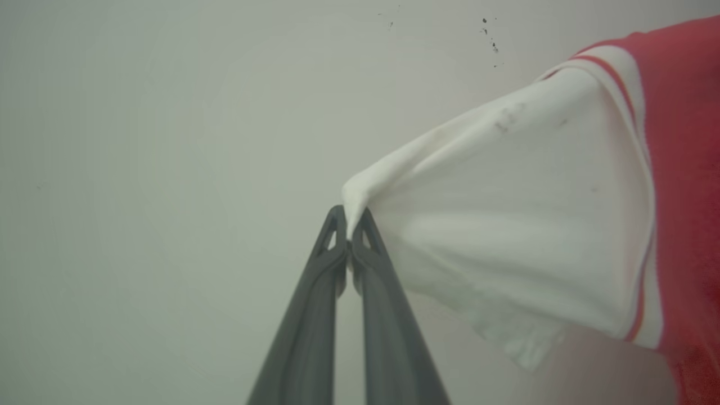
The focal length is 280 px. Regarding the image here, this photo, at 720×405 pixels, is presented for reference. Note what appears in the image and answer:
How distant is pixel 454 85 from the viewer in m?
0.314

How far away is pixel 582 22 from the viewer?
29.2 cm

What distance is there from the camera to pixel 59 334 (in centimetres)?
27.4

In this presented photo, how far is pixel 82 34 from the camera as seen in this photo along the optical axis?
293 mm

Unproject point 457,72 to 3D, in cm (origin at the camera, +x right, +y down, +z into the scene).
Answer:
(11.4, -14.1, 31.5)

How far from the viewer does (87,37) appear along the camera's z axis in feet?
0.963

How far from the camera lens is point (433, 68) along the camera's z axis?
12.47 inches

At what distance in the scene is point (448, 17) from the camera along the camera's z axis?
0.310 meters

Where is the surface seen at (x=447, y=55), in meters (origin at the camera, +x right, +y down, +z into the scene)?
(0.103, -0.160, 0.314)

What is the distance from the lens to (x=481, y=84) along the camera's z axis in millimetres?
308
